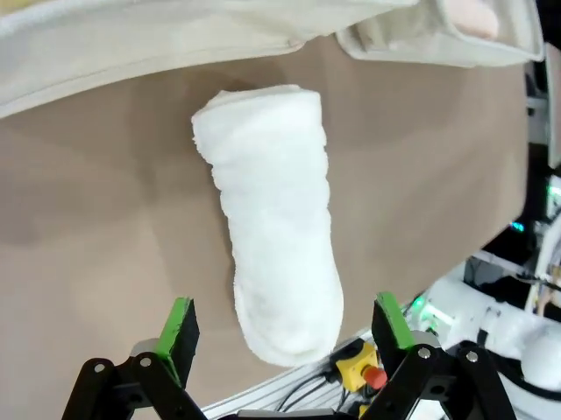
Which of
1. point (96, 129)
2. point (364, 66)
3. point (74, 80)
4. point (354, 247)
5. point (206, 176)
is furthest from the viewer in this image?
point (354, 247)

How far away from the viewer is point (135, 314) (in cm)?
23.1

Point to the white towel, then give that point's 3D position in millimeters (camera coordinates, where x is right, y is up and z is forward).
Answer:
[273, 254], at (-4, -26, 207)

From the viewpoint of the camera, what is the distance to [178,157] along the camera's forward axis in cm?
22.4

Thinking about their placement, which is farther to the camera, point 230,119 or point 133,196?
point 133,196

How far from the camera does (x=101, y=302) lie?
215 mm

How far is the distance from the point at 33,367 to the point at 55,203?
0.492 feet

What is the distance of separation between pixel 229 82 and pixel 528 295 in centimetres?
194.2

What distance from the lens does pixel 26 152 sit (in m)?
0.17

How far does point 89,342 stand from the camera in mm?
215

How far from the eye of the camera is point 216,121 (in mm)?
185

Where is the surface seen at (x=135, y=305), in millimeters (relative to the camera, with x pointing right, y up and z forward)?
(-116, -73, 230)

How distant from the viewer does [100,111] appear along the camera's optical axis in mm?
188

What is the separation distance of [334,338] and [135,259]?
0.540ft

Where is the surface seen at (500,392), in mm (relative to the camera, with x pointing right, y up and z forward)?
(67, -54, 69)

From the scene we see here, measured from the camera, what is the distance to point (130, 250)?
0.22 metres

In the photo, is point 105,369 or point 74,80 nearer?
point 105,369

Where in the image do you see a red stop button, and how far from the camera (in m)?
[372,377], 0.526 m

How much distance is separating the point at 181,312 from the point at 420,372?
0.09 m
